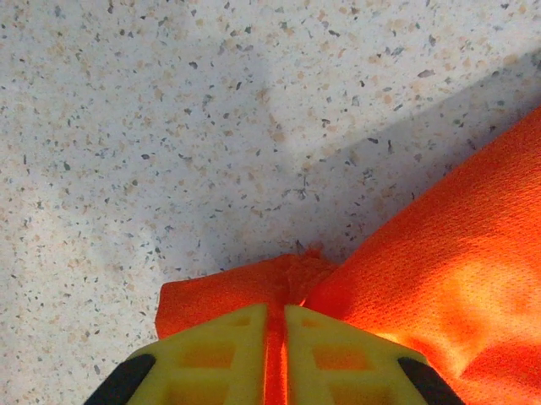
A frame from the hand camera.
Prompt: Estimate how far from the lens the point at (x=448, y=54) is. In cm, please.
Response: 10.9 centimetres

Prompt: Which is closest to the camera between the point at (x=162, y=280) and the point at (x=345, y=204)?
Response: The point at (x=345, y=204)

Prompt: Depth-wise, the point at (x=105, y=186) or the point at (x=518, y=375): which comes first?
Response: The point at (x=518, y=375)

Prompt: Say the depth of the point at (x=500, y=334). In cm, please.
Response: 10.0 centimetres

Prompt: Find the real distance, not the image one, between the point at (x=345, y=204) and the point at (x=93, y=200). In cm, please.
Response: 11.7 centimetres

